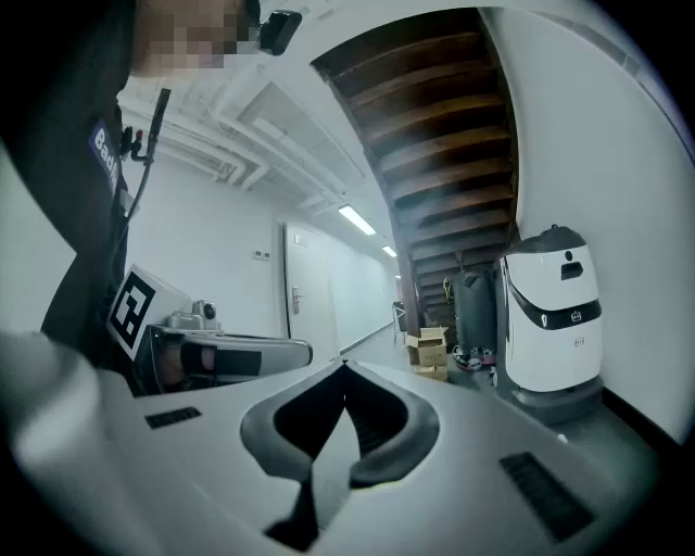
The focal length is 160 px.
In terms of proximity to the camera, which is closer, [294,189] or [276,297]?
[276,297]

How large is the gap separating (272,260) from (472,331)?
2.317 metres

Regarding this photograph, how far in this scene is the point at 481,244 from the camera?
1546 mm

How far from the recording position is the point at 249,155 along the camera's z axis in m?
1.125

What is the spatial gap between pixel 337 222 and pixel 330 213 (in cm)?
28.1

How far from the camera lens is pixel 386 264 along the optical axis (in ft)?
18.389

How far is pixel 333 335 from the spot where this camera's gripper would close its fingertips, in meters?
2.534

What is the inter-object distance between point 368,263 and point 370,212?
64.61 inches

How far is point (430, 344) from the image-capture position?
148.8 centimetres

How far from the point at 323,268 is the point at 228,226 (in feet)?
4.744

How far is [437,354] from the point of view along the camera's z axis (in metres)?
1.281

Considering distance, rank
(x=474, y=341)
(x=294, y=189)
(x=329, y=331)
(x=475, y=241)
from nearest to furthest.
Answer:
(x=474, y=341) → (x=475, y=241) → (x=294, y=189) → (x=329, y=331)

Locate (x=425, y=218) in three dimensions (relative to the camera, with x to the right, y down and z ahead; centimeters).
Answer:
(80.8, -63.4, 154.6)

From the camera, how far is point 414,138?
3.453ft

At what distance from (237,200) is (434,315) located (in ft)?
11.094

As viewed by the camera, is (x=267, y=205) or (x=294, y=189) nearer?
(x=267, y=205)

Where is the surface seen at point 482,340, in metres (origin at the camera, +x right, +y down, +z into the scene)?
(1.390, 0.626, 1.337)

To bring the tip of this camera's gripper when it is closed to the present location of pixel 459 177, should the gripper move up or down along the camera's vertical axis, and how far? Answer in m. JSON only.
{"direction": "up", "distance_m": 0.945}

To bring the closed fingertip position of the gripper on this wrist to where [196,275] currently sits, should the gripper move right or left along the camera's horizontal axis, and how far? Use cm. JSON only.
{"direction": "left", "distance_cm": 122.2}

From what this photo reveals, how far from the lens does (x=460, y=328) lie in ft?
5.103

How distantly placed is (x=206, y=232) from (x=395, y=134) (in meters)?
1.792

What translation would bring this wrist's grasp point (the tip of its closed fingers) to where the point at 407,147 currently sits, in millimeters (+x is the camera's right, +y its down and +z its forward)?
(525, -1195, 1022)

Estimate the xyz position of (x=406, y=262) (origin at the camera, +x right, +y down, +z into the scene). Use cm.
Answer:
(74.5, -21.9, 197.6)

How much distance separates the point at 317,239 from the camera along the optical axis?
2.494 metres

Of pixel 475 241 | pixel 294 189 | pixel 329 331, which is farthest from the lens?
pixel 329 331

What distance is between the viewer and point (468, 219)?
4.720ft
